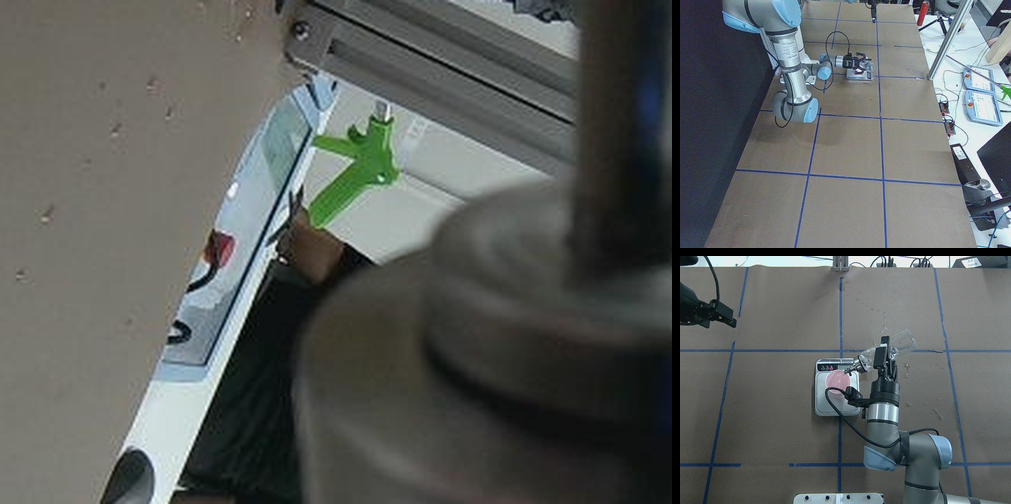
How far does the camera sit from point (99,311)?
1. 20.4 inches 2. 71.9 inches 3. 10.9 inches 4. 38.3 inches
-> 1
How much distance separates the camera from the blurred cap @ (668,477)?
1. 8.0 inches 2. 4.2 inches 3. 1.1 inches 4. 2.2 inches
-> 1
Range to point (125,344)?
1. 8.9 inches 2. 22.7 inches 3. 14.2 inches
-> 2
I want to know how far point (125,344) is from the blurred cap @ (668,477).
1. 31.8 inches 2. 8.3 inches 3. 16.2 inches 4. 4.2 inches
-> 3
